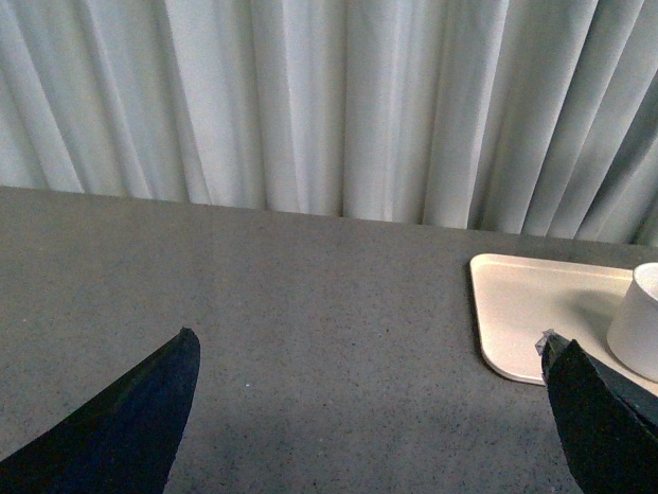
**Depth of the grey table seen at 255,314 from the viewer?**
~48.1 centimetres.

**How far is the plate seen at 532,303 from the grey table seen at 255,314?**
~33.0 centimetres.

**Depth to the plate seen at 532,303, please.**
~50.7 centimetres.

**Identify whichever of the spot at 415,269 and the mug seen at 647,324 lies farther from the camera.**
The spot at 415,269.

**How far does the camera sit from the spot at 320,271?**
~56.3 centimetres.

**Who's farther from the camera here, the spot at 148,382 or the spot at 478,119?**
The spot at 478,119.

